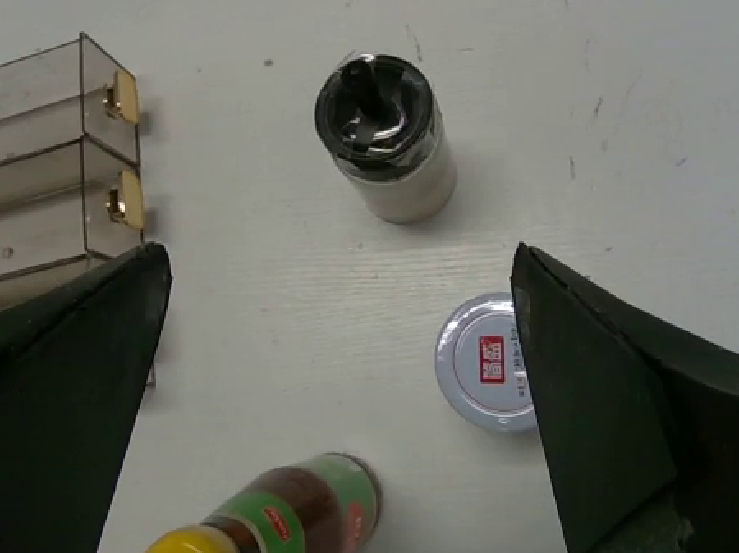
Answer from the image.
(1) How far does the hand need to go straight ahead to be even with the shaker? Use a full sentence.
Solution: Along where the gripper points, the separation between its tips and the shaker is 137 millimetres.
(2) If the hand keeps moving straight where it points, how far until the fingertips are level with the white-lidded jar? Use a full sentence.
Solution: Only counting the approach direction, the white-lidded jar is forward of the fingertip plane by 40 millimetres.
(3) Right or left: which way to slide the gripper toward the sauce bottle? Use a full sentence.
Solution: To center on the sauce bottle, the arm must translate left.
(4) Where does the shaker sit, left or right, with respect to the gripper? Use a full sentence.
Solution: To bring the tool in line with the shaker, nudge it right.
